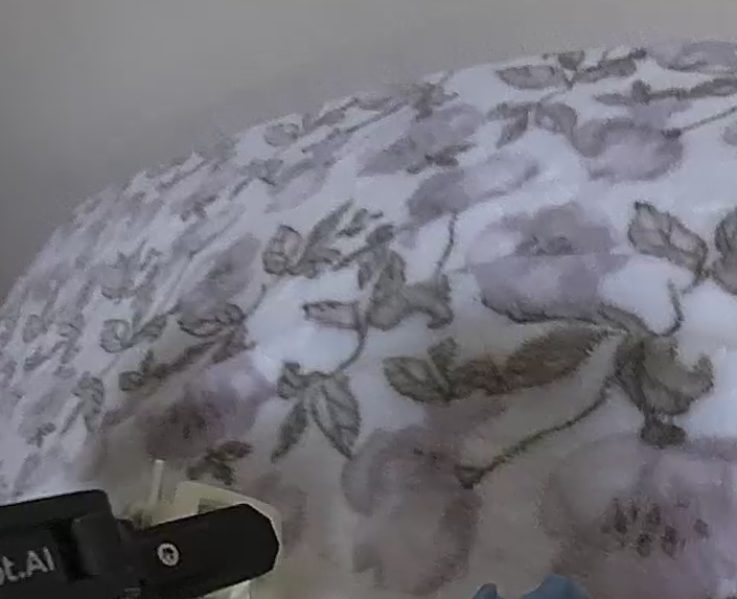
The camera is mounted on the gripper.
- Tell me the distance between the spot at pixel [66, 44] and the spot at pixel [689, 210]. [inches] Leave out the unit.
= 25.5
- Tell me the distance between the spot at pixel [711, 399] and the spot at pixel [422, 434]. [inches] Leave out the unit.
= 3.7
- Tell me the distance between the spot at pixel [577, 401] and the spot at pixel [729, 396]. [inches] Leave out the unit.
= 1.8
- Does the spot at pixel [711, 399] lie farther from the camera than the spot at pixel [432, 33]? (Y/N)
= N
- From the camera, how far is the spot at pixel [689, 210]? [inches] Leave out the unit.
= 8.7
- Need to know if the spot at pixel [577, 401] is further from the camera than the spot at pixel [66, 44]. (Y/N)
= N
